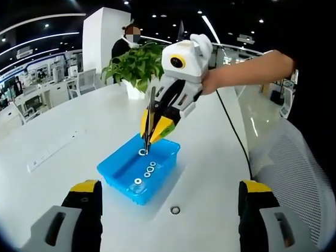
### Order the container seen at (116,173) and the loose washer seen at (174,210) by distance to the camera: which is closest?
The loose washer is closest.

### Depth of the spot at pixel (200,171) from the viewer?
The camera is 29.6 cm from the spot at pixel (200,171).

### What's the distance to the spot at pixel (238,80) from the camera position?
It's about 24.7 cm away.

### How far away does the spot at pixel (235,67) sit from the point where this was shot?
Looks like 24.0 cm.

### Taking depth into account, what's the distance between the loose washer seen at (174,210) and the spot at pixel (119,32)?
About 384.3 cm.

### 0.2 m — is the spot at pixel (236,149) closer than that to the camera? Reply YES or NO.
NO

